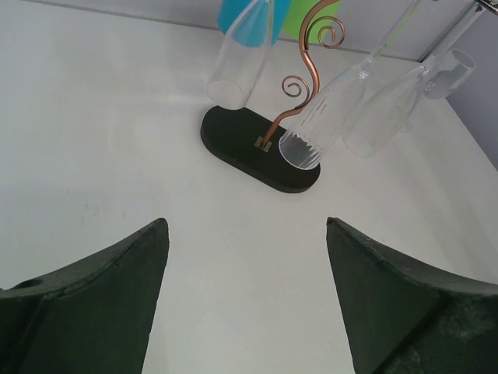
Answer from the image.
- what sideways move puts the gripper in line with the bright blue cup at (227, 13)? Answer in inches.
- Left 1.0 in
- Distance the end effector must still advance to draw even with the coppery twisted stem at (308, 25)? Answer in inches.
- Approximately 11.3 in
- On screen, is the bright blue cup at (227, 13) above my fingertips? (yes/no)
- Yes
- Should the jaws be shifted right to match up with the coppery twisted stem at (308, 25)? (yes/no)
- Yes
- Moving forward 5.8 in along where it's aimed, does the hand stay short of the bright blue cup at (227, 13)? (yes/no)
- Yes
